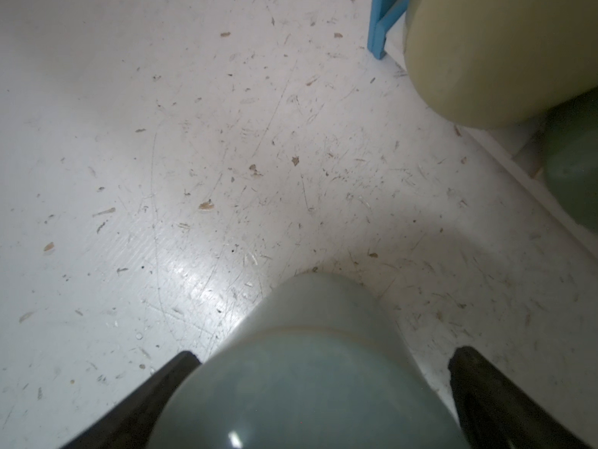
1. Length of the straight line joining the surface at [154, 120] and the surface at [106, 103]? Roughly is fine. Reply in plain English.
In the real scene, the surface at [154, 120] and the surface at [106, 103] are separated by 0.03 metres, point to point.
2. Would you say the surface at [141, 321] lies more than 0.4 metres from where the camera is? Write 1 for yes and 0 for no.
0
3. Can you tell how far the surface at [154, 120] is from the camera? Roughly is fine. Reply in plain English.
The camera sees the surface at [154, 120] at a depth of 0.15 metres.
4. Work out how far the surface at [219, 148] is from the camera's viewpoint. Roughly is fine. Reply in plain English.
The distance from the camera to the surface at [219, 148] comes out to 0.15 metres.
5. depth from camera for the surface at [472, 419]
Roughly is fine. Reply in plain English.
The estimated depth of the surface at [472, 419] from the camera is 0.08 metres.
